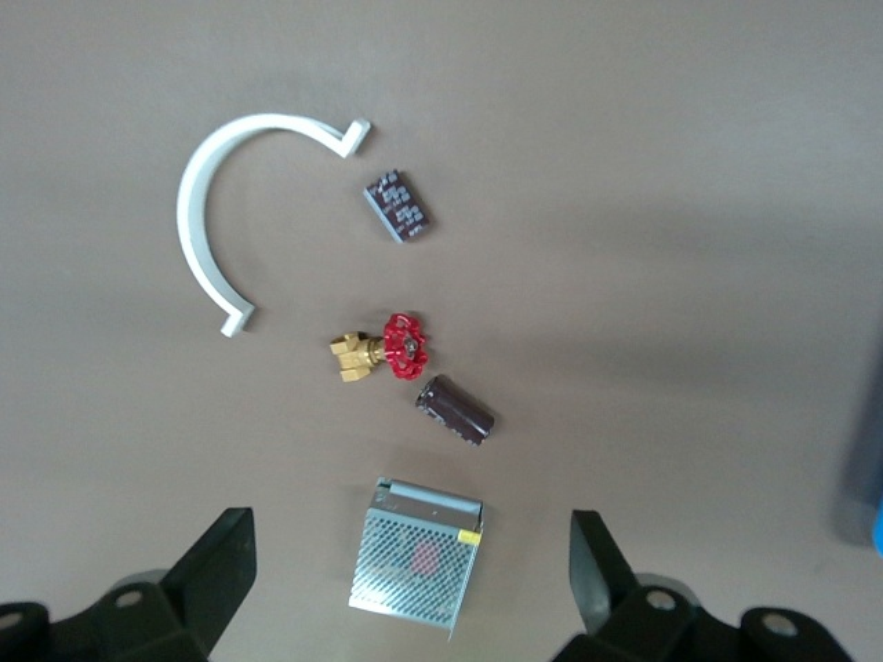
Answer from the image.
Question: In the wrist camera image, does the dark brown electrolytic capacitor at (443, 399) need to be moved right or left to be at the white curved clamp?
Answer: Left

Question: Down or up in the picture: which way must the white curved clamp go to end up at the dark brown electrolytic capacitor?
Answer: Down

